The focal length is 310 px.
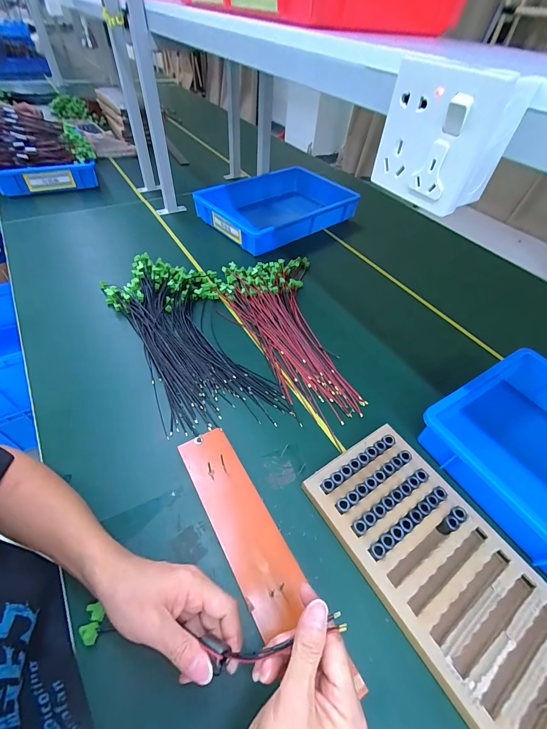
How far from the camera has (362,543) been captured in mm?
389

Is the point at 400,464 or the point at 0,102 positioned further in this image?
the point at 0,102

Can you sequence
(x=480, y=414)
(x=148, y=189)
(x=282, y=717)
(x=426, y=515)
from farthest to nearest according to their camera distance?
(x=148, y=189)
(x=480, y=414)
(x=426, y=515)
(x=282, y=717)

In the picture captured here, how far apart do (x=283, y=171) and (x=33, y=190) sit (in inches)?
28.60

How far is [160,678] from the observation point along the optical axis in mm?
321

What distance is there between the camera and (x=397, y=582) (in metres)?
0.367

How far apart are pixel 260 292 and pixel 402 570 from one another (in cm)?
55.4

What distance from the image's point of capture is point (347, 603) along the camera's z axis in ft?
1.214

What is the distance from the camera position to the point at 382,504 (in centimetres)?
41.8

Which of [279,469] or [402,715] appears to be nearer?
[402,715]

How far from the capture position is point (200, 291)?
694 millimetres

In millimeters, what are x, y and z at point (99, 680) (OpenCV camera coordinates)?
(-174, 316, 313)

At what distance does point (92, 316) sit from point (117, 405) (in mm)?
227

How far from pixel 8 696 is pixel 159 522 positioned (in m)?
0.187

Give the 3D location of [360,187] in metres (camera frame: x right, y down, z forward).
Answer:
(0.269, -0.550, 0.970)

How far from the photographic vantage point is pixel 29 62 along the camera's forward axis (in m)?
1.354

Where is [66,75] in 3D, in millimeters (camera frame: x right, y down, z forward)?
(-922, -1288, 1392)

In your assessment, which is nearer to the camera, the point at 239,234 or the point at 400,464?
the point at 400,464

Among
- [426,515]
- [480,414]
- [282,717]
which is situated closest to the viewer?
[282,717]

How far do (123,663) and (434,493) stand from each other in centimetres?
41.3

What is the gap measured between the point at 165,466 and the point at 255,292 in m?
0.412

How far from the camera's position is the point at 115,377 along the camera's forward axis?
22.05 inches

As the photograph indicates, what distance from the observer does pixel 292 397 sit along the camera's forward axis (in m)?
0.554
